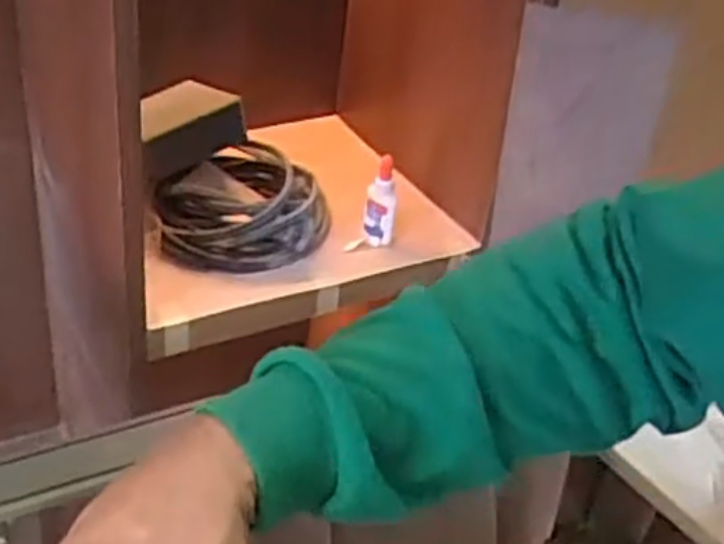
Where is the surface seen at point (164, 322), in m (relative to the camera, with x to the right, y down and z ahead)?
(-0.197, 0.050, 0.905)

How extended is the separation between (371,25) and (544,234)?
0.745 metres

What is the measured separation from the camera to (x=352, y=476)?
0.367 metres

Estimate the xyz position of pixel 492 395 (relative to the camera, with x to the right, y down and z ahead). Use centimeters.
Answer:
(5.5, 5.3, 40.4)

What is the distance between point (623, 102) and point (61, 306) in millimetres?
713

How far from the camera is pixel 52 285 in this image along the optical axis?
1172 millimetres

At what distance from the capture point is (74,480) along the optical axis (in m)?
0.697

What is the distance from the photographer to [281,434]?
0.345m

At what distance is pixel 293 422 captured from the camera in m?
0.347

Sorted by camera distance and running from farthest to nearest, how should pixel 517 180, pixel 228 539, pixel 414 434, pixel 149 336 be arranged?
pixel 517 180 → pixel 149 336 → pixel 414 434 → pixel 228 539

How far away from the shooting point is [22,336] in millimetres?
1296

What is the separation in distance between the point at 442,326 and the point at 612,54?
652 millimetres

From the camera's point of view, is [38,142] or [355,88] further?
[355,88]

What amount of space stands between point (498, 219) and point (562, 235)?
24.71 inches

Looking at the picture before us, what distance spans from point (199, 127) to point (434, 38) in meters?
0.339

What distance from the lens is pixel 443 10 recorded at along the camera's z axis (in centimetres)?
114.2

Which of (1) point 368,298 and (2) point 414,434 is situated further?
(1) point 368,298

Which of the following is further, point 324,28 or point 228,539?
point 324,28

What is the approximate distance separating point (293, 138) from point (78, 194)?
346 millimetres

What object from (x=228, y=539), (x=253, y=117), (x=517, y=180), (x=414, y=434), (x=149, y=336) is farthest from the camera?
(x=253, y=117)

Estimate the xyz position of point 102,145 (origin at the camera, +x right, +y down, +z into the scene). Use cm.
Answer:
(-28.1, -13.8, 98.1)

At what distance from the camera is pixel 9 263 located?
3.935 ft

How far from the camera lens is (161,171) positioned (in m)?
1.048
